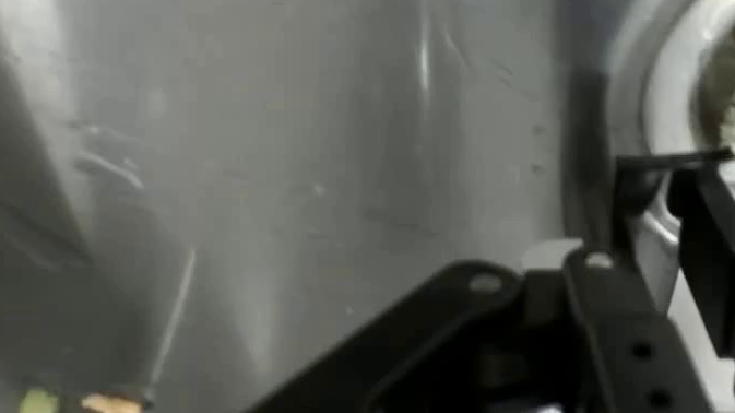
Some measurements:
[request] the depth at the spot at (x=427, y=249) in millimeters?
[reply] 237 mm.
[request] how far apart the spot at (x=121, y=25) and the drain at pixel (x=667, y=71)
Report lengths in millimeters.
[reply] 123 mm.
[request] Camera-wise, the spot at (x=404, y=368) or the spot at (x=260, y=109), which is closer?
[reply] The spot at (x=404, y=368).
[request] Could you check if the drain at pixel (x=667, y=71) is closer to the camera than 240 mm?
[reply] Yep.
